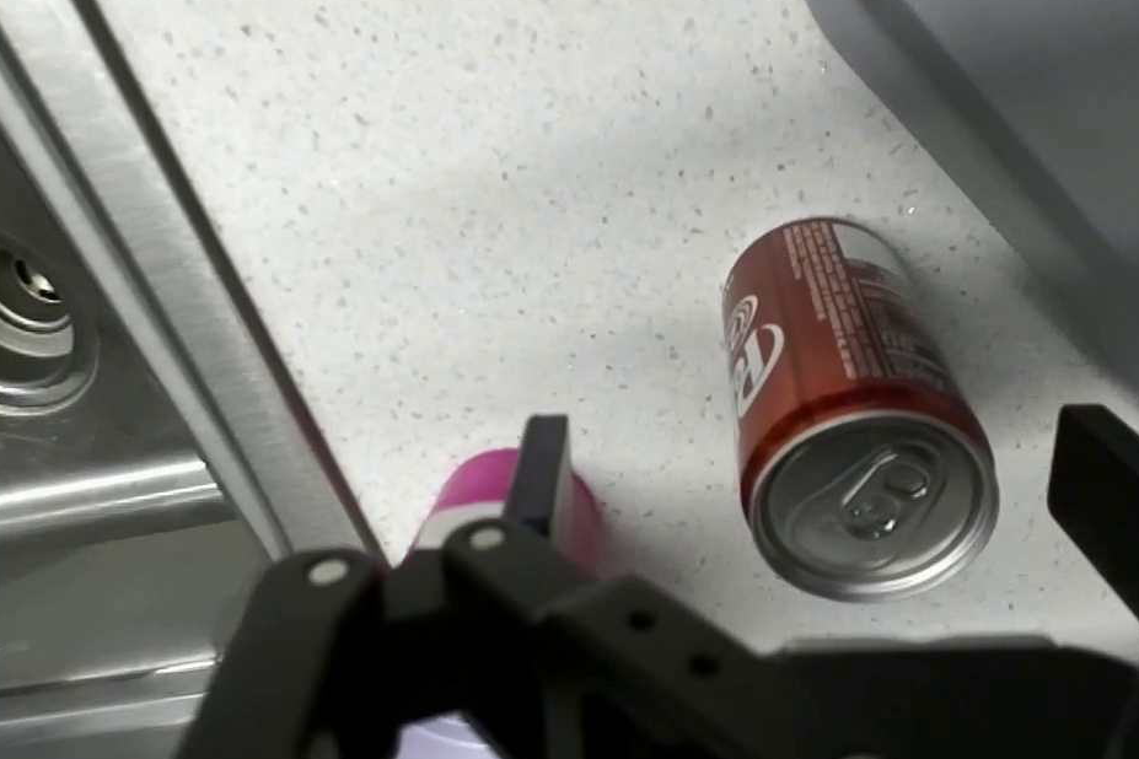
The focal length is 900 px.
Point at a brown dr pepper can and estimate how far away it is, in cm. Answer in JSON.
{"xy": [857, 404], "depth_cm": 18.2}
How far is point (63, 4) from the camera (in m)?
0.249
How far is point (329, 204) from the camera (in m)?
0.277
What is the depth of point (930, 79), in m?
0.238
